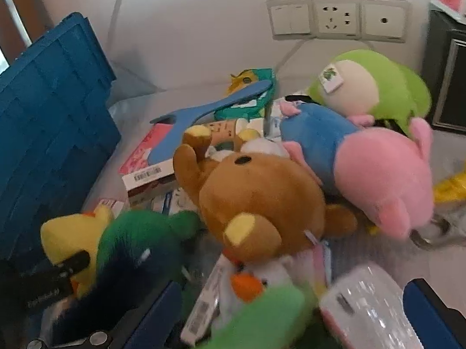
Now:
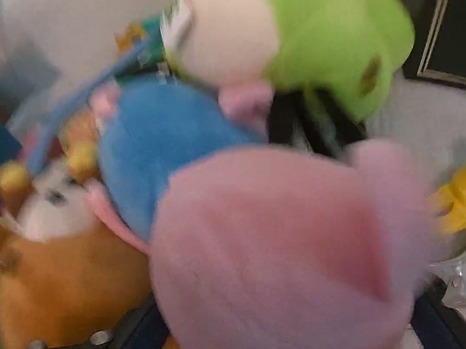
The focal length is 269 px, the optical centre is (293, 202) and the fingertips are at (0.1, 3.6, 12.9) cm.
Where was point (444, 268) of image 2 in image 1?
[449, 216]
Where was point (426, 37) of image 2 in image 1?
[437, 101]
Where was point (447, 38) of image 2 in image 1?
[450, 102]
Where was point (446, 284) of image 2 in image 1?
[451, 224]
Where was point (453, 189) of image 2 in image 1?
[451, 180]
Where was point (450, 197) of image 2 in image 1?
[450, 184]
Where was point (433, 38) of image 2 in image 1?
[442, 102]
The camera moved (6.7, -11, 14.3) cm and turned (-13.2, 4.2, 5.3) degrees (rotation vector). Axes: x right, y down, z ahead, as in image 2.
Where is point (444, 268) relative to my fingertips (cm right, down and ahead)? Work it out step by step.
Match in image 1: (449, 216)
Lens distortion: too large to triangulate
Depth by eye ≈ 15.3 cm
Right of the camera ≈ 9.9 cm
Down from the camera ≈ 4.4 cm
From the fingertips = (right, down, depth) - fingertips = (9.9, 4.4, 15.3) - (0.1, 3.6, 12.9) = (9.8, 0.8, 2.4) cm
Between the fingers? no
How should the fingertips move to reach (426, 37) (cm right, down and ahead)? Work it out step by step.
Match in image 1: (437, 101)
Lens distortion: too large to triangulate
Depth by eye ≈ 17.8 cm
Right of the camera ≈ 11.4 cm
Down from the camera ≈ -14.2 cm
From the fingertips = (right, down, depth) - fingertips = (11.4, -14.2, 17.8) - (0.1, 3.6, 12.9) = (11.3, -17.8, 4.9) cm
Between the fingers? no
